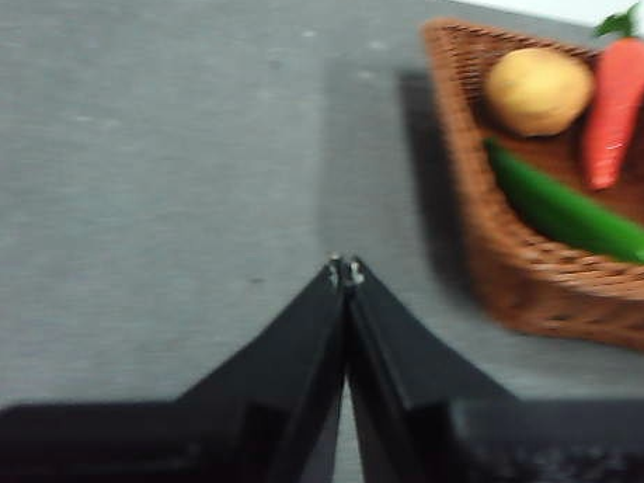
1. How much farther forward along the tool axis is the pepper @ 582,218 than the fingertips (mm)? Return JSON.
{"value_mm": 198}
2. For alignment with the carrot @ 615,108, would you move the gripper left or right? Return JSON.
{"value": "right"}
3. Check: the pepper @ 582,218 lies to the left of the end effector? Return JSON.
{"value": false}
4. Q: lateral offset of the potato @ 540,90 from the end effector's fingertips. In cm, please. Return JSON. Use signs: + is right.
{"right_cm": 13.3}
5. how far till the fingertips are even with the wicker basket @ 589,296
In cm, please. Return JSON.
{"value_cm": 12.0}
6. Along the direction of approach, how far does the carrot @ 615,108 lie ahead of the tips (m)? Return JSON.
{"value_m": 0.320}
